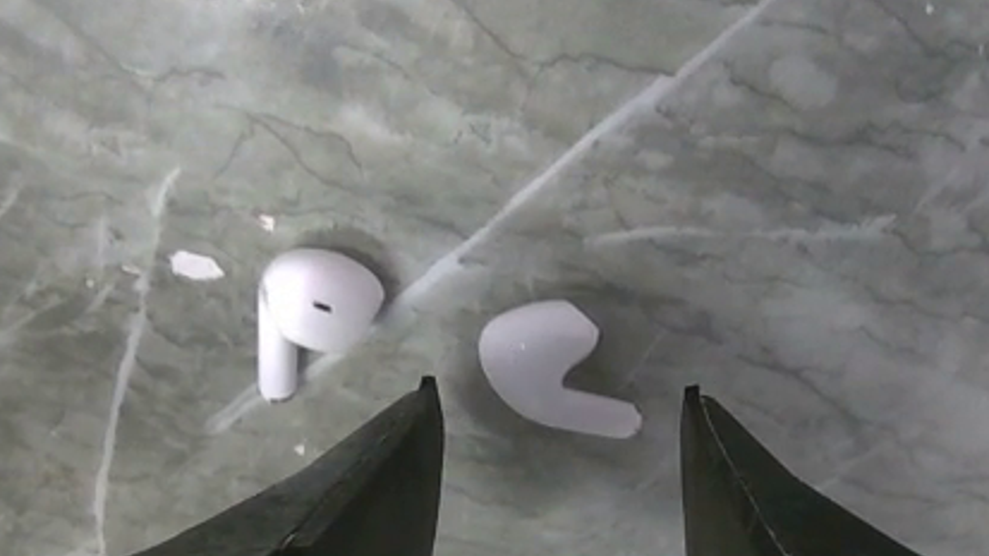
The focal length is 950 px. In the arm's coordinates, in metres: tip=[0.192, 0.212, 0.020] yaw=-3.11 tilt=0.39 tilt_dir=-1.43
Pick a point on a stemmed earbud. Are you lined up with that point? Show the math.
Stemmed earbud: at (305, 312)
Going straight down, the gripper lands at: (559, 390)
Gap right in the image ≈ -0.036 m
Gap up in the image ≈ 0.019 m
Image right, in the arm's axes = (cos(yaw), sin(yaw)) = (cos(-3.11), sin(-3.11)) = (-1.000, -0.032)
Image up, in the arm's axes = (-sin(yaw), cos(yaw)) = (0.032, -1.000)
Move = gap right * image right + gap up * image up = -0.036 * (-1.000, -0.032) + 0.019 * (0.032, -1.000) = (0.037, -0.018) m
New position = tip + move = (0.192, 0.212) + (0.037, -0.018) = (0.229, 0.194) m
Distance to move = sqrt(0.037^2 + (-0.018)^2) = 0.041 m
Lined up (within 0.02 m)? 0.041 >= 0.02, so no
